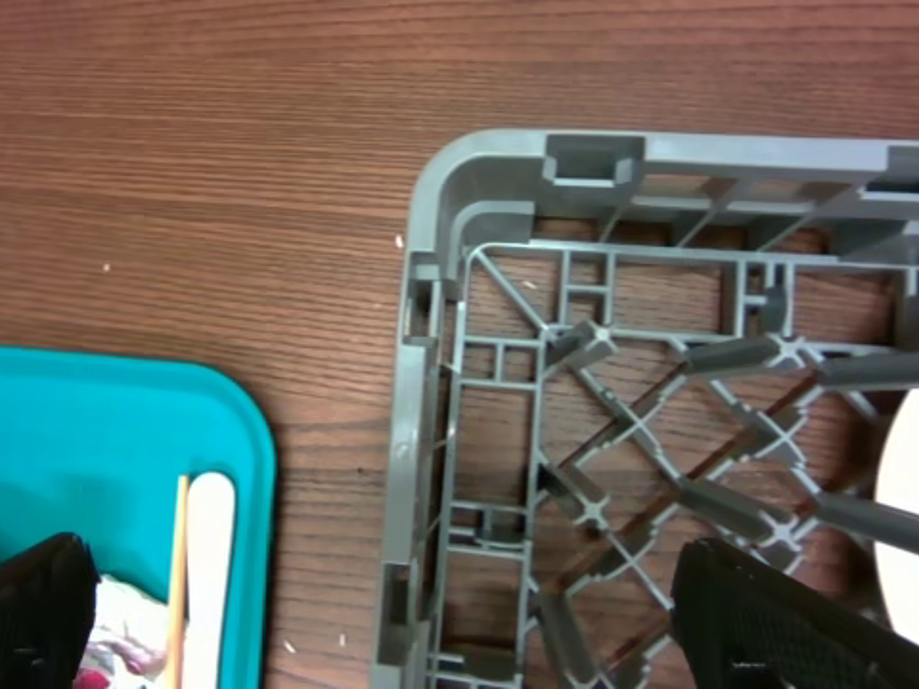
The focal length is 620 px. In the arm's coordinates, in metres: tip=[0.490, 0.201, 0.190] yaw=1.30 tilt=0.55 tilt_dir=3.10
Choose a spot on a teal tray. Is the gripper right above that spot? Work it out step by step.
Teal tray: at (67, 433)
Spot straight below the gripper: (428, 490)
Gap right in the image ~ -0.190 m
Gap up in the image ~ 0.011 m
Image right, in the arm's axes = (cos(yaw), sin(yaw)) = (cos(1.30), sin(1.30)) = (0.267, 0.964)
Image up, in the arm's axes = (-sin(yaw), cos(yaw)) = (-0.964, 0.267)
Move = gap right * image right + gap up * image up = -0.190 * (0.267, 0.964) + 0.011 * (-0.964, 0.267) = (-0.061, -0.180) m
Goal = tip + move = (0.490, 0.201) + (-0.061, -0.180) = (0.429, 0.021) m
Length of the move = sqrt((-0.061)**2 + (-0.180)**2) = 0.190 m
Lined up (within 0.02 m)? 0.190 >= 0.02, so no
